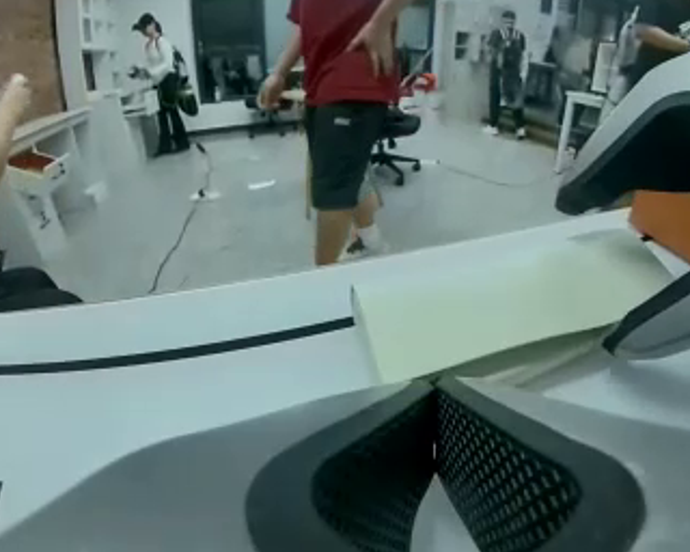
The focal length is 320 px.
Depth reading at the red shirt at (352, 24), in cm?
74 centimeters.

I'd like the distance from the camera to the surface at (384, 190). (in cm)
232 centimeters.

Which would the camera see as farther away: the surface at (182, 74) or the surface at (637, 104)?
The surface at (182, 74).

